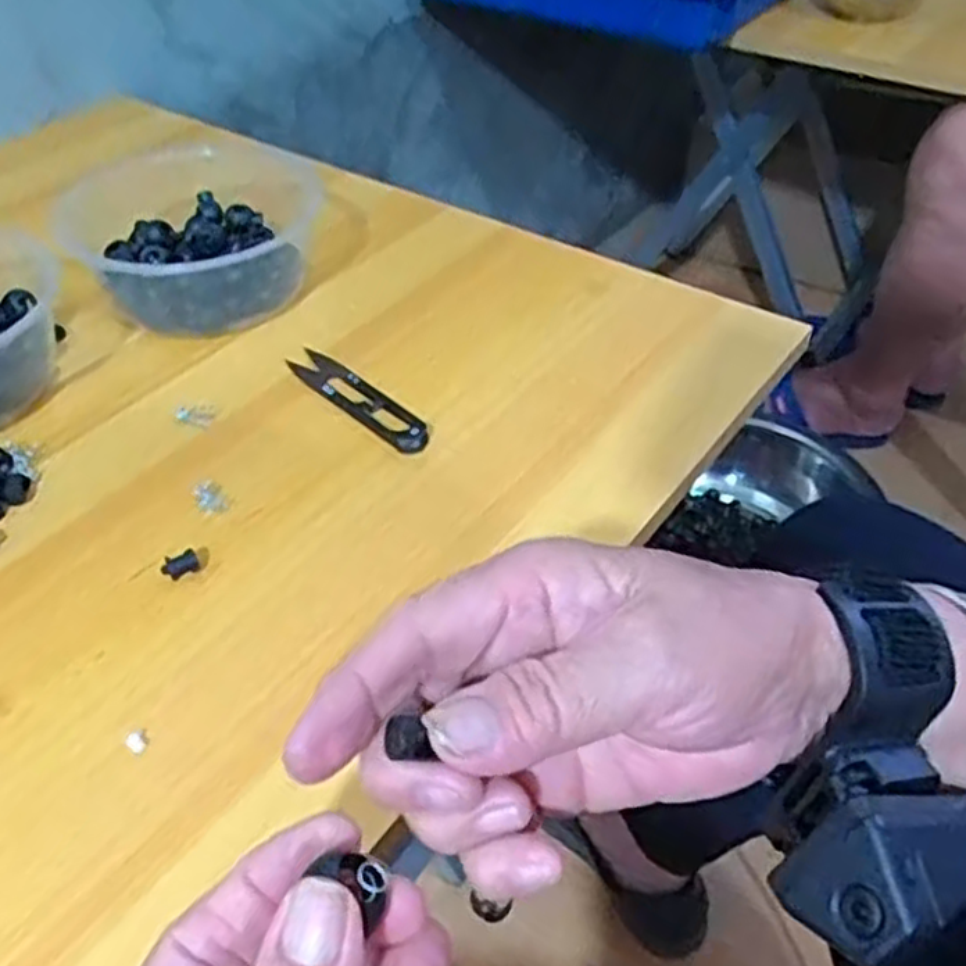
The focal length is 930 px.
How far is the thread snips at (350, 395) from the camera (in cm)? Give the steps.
Edges: (288, 360), (419, 453)
Real size ≈ 7.9 cm
Size in pixels = √((419 − 288)² + (453 − 360)²) = 161 px
Distance from the camera = focal length × real size / size in pixels = 930 × 7.9 / 161 = 45.6 cm
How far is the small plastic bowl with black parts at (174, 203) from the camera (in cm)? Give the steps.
Edges: (53, 213), (318, 213)
Real size ≈ 15.2 cm
Size in pixels = 318 − 53 = 265 px
Distance from the camera = focal length × real size / size in pixels = 930 × 15.2 / 265 = 53.3 cm
